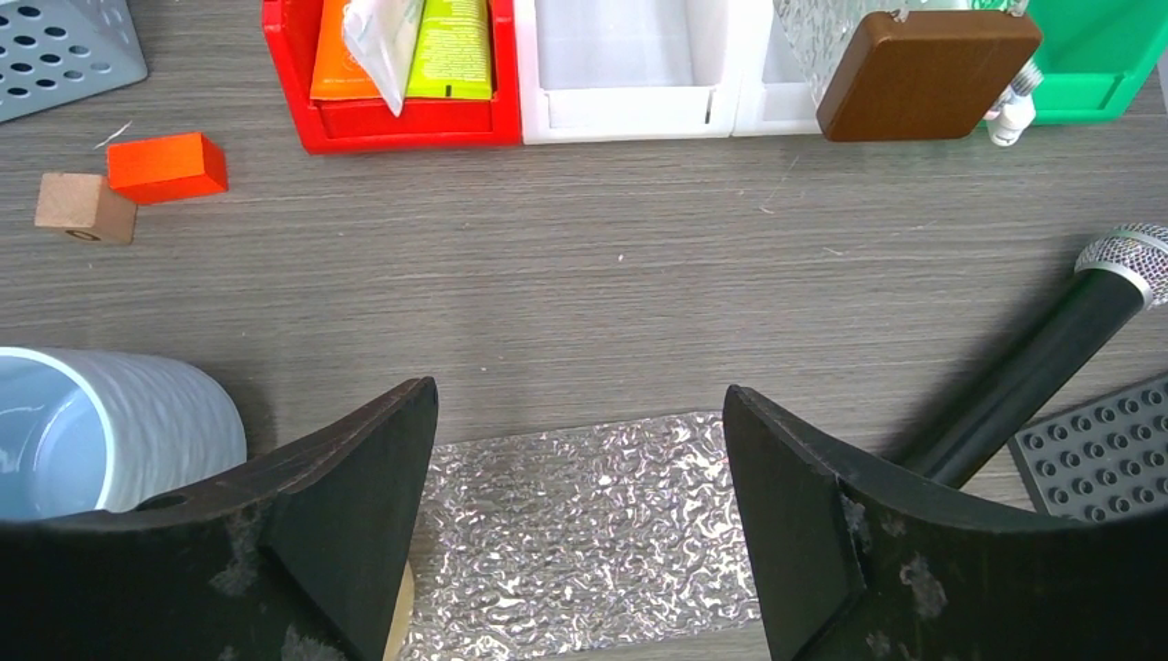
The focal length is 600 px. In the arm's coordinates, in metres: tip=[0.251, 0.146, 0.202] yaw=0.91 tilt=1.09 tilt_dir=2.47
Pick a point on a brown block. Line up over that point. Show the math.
Brown block: at (83, 210)
Spot straight below the gripper: (574, 431)
Gap right in the picture ≈ -0.261 m
Gap up in the picture ≈ 0.111 m
Picture right, in the arm's axes = (cos(yaw), sin(yaw)) = (cos(0.91), sin(0.91)) = (0.614, 0.790)
Picture up, in the arm's axes = (-sin(yaw), cos(yaw)) = (-0.790, 0.614)
Move = gap right · picture right + gap up · picture up = -0.261 · (0.614, 0.790) + 0.111 · (-0.790, 0.614) = (-0.248, -0.138) m
Goal = tip + move = (0.251, 0.146) + (-0.248, -0.138) = (0.003, 0.008) m
Length of the move = √((-0.248)² + (-0.138)²) = 0.284 m
Lined up already (within 0.02 m)? 0.284 ≥ 0.02, so no
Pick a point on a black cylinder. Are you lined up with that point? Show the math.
Black cylinder: at (984, 416)
Spot straight below the gripper: (574, 431)
Gap right in the picture ≈ 0.223 m
Gap up in the picture ≈ 0.007 m
Picture right, in the arm's axes = (cos(yaw), sin(yaw)) = (cos(0.91), sin(0.91)) = (0.614, 0.790)
Picture up, in the arm's axes = (-sin(yaw), cos(yaw)) = (-0.790, 0.614)
Move = gap right · picture right + gap up · picture up = 0.223 · (0.614, 0.790) + 0.007 · (-0.790, 0.614) = (0.131, 0.180) m
Goal = tip + move = (0.251, 0.146) + (0.131, 0.180) = (0.382, 0.326) m
Length of the move = √(0.131² + 0.180²) = 0.223 m
Lined up (within 0.02 m)? 0.223 ≥ 0.02, so no
